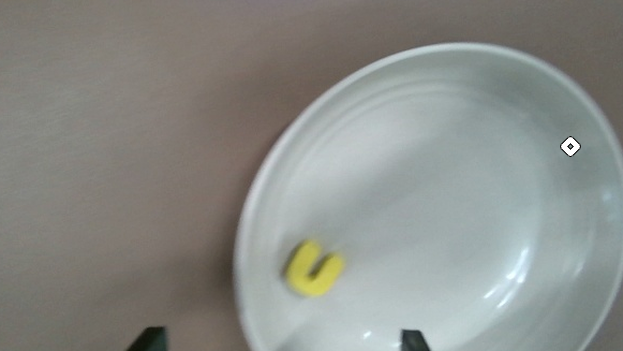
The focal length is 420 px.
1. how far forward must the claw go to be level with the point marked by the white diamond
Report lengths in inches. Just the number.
2.0
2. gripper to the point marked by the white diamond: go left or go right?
right
